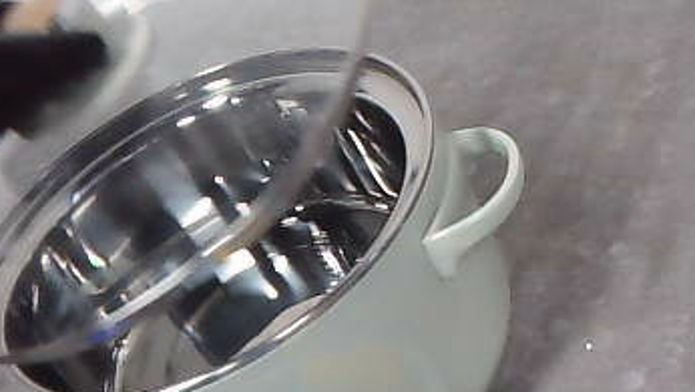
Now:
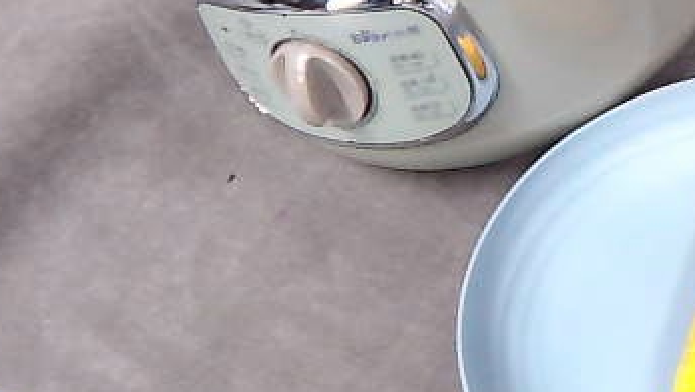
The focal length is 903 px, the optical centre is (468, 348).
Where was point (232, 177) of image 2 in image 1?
out of view
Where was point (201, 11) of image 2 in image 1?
out of view
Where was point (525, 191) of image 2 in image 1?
out of view
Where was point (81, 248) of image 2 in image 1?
out of view
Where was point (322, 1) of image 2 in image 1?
out of view
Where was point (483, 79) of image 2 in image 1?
out of view
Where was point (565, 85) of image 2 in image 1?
out of view
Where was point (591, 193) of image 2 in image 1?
out of view
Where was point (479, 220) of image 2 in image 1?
out of view
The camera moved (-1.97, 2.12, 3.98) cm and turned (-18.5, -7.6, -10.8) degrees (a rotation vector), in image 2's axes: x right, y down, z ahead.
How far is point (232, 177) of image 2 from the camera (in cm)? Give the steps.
Match in image 1: out of view, so can't triangulate
Depth by eye ~ 46.3 cm
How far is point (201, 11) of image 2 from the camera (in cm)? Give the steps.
Match in image 1: out of view, so can't triangulate
Depth by eye ~ 35.2 cm
